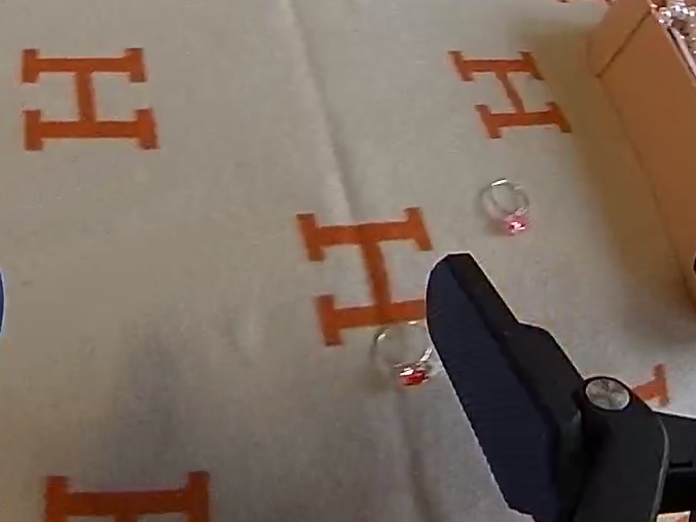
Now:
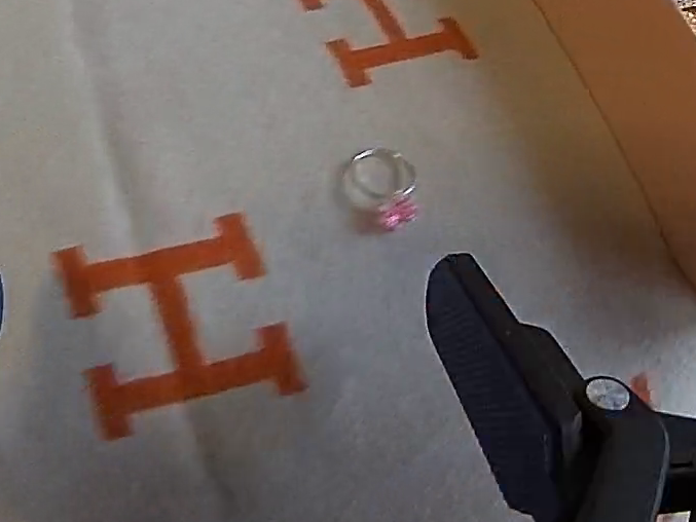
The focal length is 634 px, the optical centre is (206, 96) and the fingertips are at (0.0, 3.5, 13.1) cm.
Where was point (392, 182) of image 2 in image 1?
[514, 204]
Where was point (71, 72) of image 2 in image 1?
[306, 96]
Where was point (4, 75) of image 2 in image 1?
[256, 88]
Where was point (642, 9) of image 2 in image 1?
[686, 114]
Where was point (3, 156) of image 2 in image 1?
[258, 146]
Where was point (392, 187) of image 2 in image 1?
[514, 207]
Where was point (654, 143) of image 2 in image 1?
[684, 210]
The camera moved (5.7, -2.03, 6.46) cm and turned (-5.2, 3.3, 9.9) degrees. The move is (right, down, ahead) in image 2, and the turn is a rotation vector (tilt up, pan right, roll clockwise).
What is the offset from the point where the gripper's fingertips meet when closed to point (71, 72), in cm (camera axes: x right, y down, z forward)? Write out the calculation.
Same point in image 1: (306, 96)
Lens distortion: small
Without the rotation = (306, 96) rotated by (5.2, -3.3, -9.9) degrees = (263, 25)
Shift in x = 263 - 71 = 192 px
Pixels from centre = 263 - 206 = 57 px
Depth = (focal length · move right - pixels from centre · move ahead) / shift = (634 · 5.7 - 57 · 6.46) / 192 = (3613.8 - 368.22) / 192 = 3245.58 / 192 = 16.9 cm
Right of the camera = (x - centre x) · depth / focal length = (71 - 206) · 16.9 / 634 = -3.6 cm
Down from the camera = (y - centre y) · depth / focal length = (72 - 96) · 16.9 / 634 = -0.6 cm
Offset = (right, down, depth) - fingertips = (-3.6, -0.6, 16.9) - (0.0, 3.5, 13.1) = (-3.6, -4.1, 3.8) cm
Would closing now pinch that exact spot? no
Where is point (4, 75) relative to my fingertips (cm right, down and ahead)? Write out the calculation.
Same point in image 1: (256, 88)
Lens distortion: small
Without the rotation = (256, 88) rotated by (5.2, -3.3, -9.9) degrees = (213, 25)
Shift in x = 213 - 4 = 209 px
Pixels from centre = 213 - 206 = 7 px
Depth = (focal length · move right - pixels from centre · move ahead) / shift = (634 · 5.7 - 7 · 6.46) / 209 = (3613.8 - 45.22) / 209 = 3568.58 / 209 = 17.1 cm
Right of the camera ≈ -5.6 cm
Down from the camera ≈ -0.6 cm
Offset = (right, down, depth) - fingertips = (-5.6, -0.6, 17.1) - (0.0, 3.5, 13.1) = (-5.6, -4.1, 4.0) cm
Would closing now pinch that exact spot? no
